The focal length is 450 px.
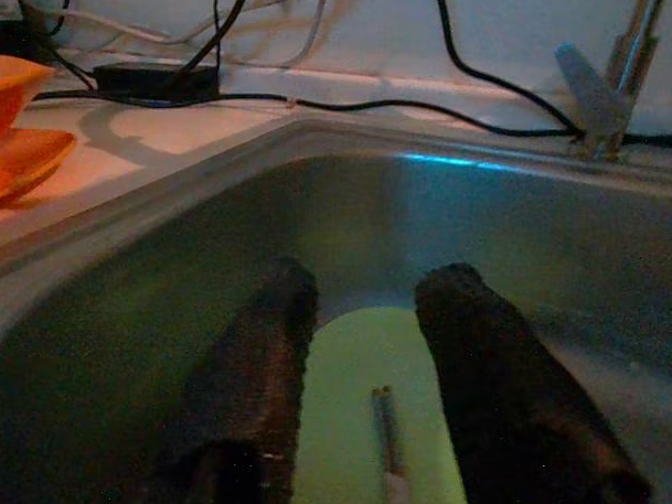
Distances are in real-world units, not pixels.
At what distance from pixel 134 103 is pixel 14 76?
0.757 feet

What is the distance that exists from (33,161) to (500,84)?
341 millimetres

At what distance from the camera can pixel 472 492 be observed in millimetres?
70

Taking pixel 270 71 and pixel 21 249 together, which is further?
pixel 270 71

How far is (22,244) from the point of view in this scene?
0.20 m

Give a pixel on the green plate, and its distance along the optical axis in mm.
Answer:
[351, 430], 299 mm

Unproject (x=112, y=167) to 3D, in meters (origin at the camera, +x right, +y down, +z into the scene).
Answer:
(-0.156, -0.059, 0.304)

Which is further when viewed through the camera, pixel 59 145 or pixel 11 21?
pixel 11 21

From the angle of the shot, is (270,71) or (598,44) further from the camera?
(270,71)

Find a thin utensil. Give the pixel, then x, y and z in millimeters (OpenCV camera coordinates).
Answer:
(386,444), at (34, 130, 296)

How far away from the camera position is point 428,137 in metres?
0.37

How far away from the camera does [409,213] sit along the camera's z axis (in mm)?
365

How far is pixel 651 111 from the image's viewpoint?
1.163 ft

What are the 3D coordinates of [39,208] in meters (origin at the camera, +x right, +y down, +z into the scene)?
(-0.164, -0.024, 0.242)

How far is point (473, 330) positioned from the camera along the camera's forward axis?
0.08m

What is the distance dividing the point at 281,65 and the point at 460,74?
19.0 cm

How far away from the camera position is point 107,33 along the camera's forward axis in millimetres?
536

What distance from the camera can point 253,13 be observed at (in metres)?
0.45

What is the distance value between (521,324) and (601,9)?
36.7 cm
